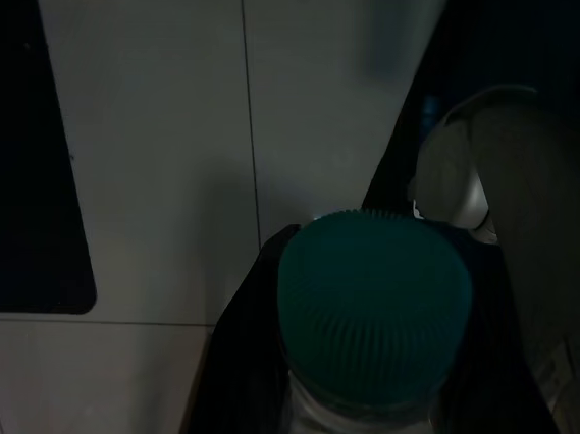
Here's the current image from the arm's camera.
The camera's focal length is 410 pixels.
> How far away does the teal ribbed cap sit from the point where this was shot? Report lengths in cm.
Roughly 6.4 cm from the viewpoint.
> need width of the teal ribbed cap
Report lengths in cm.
2.9 cm
